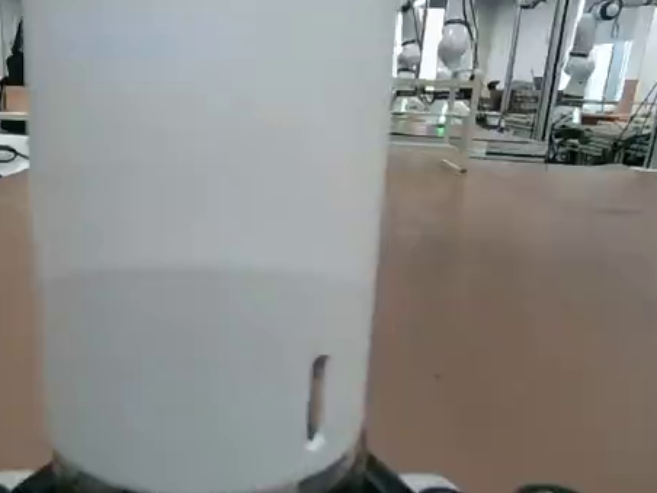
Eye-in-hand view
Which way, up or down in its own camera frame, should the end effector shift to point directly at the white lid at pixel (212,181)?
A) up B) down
A) up
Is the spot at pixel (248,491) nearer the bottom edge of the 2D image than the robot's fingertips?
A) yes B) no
A) yes
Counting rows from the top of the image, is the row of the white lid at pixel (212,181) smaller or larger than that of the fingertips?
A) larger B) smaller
B) smaller
